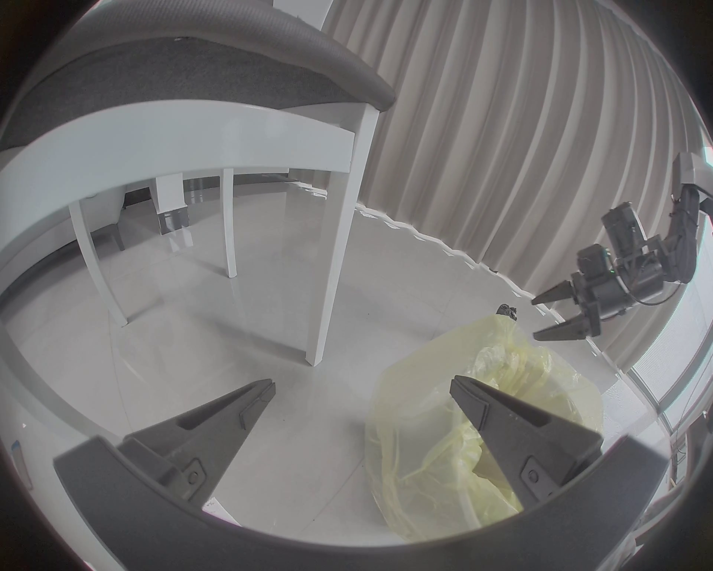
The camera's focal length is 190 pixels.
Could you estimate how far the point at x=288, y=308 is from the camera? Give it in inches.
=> 19.5
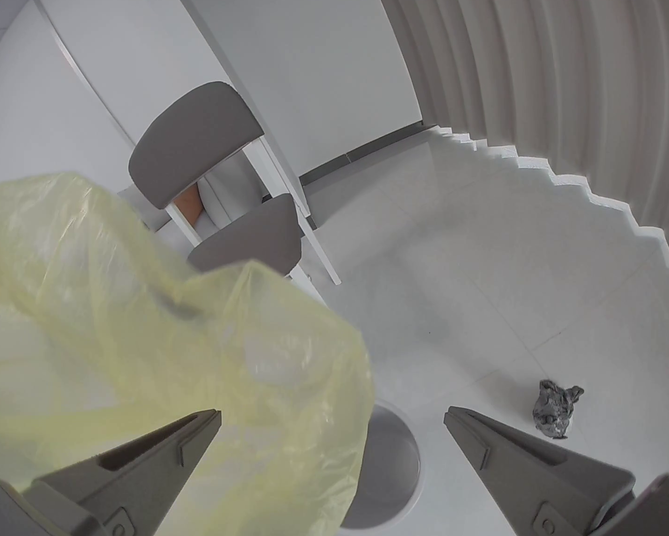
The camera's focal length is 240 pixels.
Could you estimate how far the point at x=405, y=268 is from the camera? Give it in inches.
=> 34.9
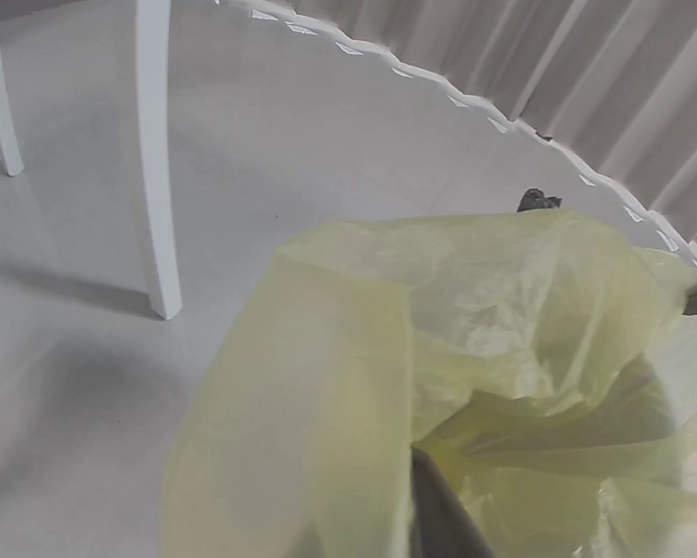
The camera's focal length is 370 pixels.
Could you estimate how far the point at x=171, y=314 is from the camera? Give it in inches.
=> 15.7
